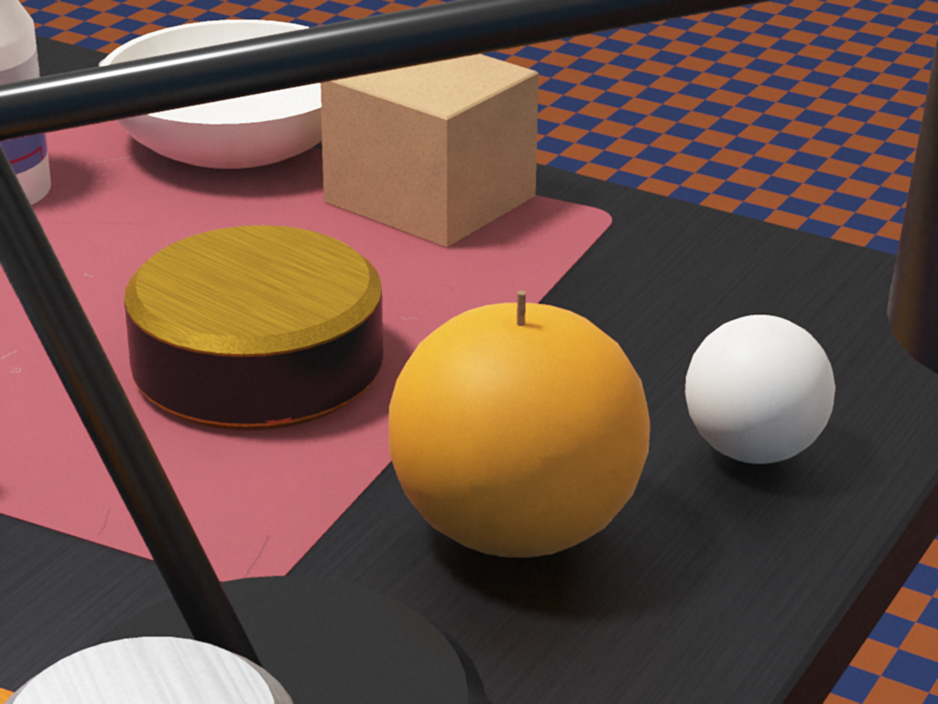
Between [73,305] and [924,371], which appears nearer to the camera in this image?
[73,305]

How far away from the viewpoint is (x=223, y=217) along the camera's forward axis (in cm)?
79.8

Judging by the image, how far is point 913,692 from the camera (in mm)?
1570

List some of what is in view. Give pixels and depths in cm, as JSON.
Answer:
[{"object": "box", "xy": [431, 145], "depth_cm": 76.0}]

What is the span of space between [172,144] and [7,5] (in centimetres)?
8.2

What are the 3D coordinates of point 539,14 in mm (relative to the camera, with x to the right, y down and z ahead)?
(15, -70, 429)

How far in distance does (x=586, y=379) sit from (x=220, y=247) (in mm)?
177

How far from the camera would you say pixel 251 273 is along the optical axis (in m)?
0.686

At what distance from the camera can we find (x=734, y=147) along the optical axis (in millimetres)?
2414

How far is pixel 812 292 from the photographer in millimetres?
750

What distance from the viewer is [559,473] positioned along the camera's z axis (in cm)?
57.0

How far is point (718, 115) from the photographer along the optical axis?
8.172 ft

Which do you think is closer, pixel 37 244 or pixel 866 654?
pixel 37 244

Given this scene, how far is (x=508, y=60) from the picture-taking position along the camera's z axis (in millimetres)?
2637

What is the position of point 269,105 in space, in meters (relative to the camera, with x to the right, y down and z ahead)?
(-0.085, -0.105, 0.878)

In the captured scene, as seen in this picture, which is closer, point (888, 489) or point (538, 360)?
point (538, 360)

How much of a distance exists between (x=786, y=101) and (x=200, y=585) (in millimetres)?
2109

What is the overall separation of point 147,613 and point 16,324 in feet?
0.660
